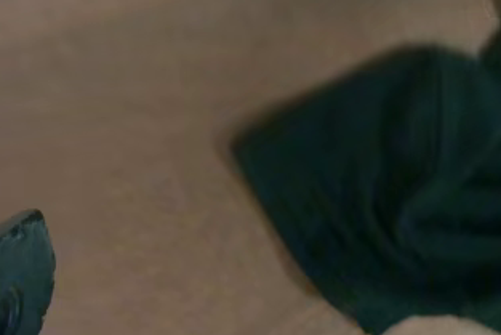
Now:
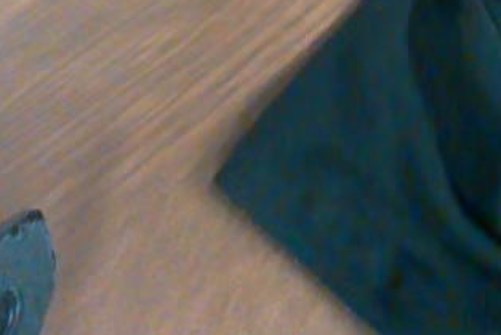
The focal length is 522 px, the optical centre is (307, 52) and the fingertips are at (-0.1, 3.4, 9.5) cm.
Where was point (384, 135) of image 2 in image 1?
[342, 157]
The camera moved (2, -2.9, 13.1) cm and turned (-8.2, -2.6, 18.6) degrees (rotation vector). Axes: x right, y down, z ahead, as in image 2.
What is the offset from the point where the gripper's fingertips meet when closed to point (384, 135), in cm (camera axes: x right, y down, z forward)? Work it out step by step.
Same point in image 1: (342, 157)
Lens distortion: small
With the camera's turn undone = (342, 157) rotated by (8.2, 2.6, -18.6) degrees = (384, 62)
Disparity in y = 62 - 135 = -73 px
Pixels from centre = 62 - 52 = 10 px
Depth = (focal length × move down - pixels from centre × move ahead) / disparity = (522 × (-2.9) - 10 × 13.1) / (-73) = (-1513.8 - 131) / (-73) = -1644.8 / (-73) = 22.5 cm
Right of the camera = (x - centre x) × depth / focal length = (384 - 307) × 22.5 / 522 = 3.3 cm
Down from the camera = (y - centre y) × depth / focal length = (135 - 52) × 22.5 / 522 = 3.6 cm
From the fingertips = (right, down, depth) - fingertips = (3.3, 3.6, 22.5) - (-0.1, 3.4, 9.5) = (3.4, 0.2, 13.0) cm
Would closing now pinch that exact spot? no
